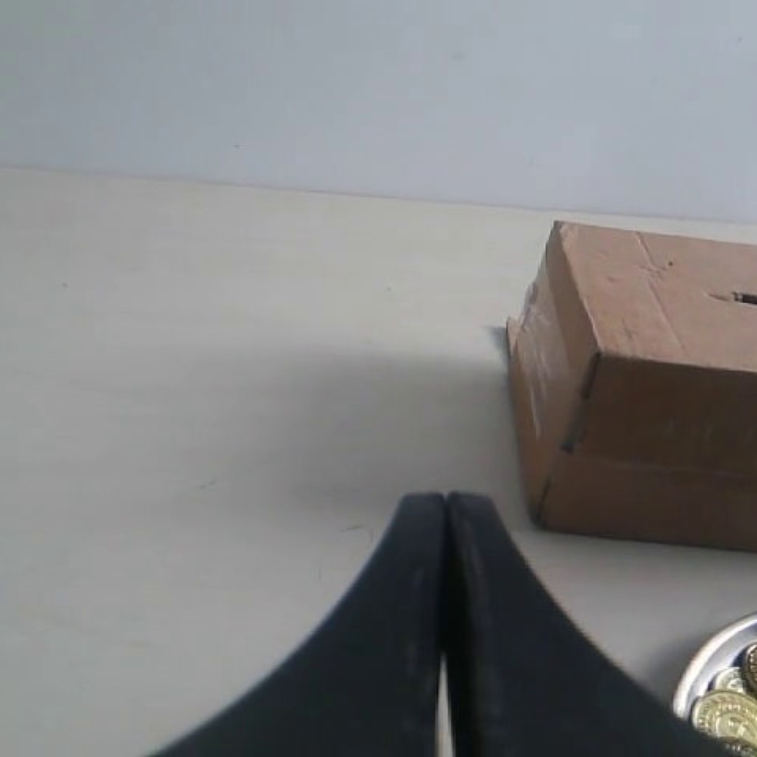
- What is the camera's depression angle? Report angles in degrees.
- ~36 deg.
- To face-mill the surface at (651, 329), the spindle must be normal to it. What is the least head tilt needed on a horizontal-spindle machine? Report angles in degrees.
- ~88 deg.
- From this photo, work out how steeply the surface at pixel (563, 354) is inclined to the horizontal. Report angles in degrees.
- ~86 deg.
